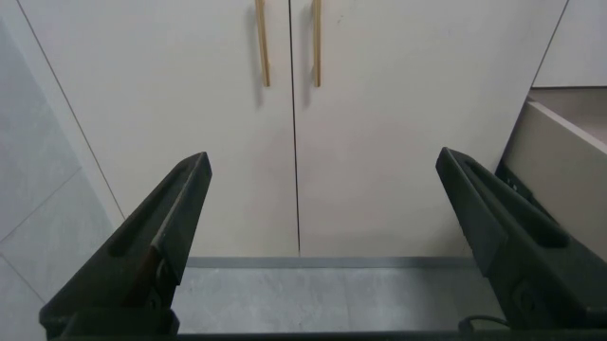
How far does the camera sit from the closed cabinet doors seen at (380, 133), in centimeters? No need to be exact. Approx. 57 cm.
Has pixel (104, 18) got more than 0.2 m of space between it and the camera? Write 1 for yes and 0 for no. 1
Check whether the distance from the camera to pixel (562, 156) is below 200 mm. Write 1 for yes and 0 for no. 0
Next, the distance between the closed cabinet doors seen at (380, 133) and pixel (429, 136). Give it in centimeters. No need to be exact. Approx. 9 cm.
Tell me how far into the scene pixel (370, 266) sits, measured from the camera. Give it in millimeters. Approx. 901 mm.
